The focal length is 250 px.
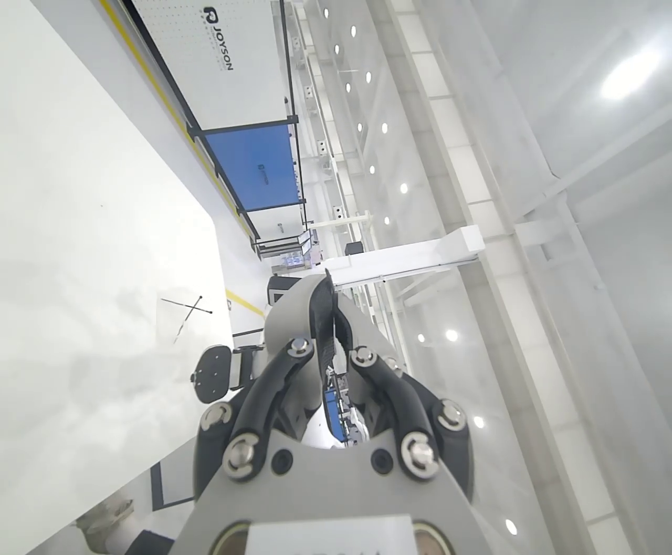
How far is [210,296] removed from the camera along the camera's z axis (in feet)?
2.077

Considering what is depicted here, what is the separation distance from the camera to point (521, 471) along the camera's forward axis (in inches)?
106.45

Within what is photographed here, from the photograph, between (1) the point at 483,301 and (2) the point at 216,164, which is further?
(1) the point at 483,301

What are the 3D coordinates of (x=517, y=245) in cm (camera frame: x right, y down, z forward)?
(200.4, -51.9, 254.0)

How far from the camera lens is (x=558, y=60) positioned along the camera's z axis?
72.17 inches

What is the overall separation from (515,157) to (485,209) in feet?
1.729

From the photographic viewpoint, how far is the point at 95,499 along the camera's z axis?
0.763ft

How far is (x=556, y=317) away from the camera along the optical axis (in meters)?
2.266

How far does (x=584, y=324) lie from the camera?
2052 millimetres

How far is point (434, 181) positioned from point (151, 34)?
10.855ft

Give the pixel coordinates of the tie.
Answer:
[193, 307]

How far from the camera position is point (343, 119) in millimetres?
5327

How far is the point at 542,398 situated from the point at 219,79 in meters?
3.778

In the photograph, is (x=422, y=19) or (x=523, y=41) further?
(x=422, y=19)

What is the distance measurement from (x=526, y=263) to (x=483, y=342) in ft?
3.621

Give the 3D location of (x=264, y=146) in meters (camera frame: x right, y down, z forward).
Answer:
(-0.682, -1.495, 2.418)

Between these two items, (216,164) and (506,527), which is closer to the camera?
(216,164)

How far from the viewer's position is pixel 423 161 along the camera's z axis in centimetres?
353.9
